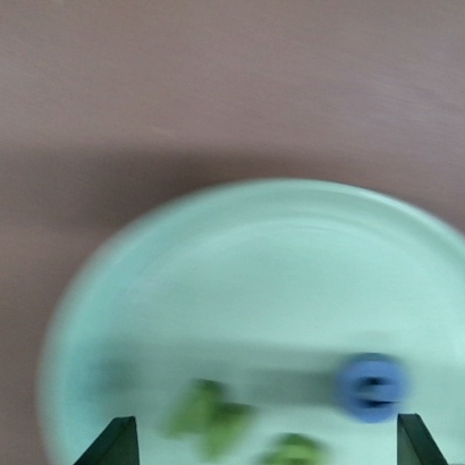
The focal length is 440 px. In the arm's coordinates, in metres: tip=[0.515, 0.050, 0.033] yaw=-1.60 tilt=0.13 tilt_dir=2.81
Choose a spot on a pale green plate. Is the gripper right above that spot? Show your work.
Pale green plate: pixel (252, 286)
Going straight down, the gripper lands at: (274, 378)
Gap right in the picture ~ -0.008 m
Gap up in the picture ~ 0.043 m
Picture right, in the arm's axes = (cos(yaw), sin(yaw)) = (cos(-1.60), sin(-1.60)) = (-0.029, -1.000)
Picture up, in the arm's axes = (-sin(yaw), cos(yaw)) = (1.000, -0.029)
Move = gap right * picture right + gap up * picture up = -0.008 * (-0.029, -1.000) + 0.043 * (1.000, -0.029) = (0.043, 0.007) m
Goal = tip + move = (0.515, 0.050) + (0.043, 0.007) = (0.558, 0.057) m
Length of the move = sqrt(0.043**2 + 0.007**2) = 0.044 m
Lined up (within 0.02 m)? 0.044 >= 0.02, so no
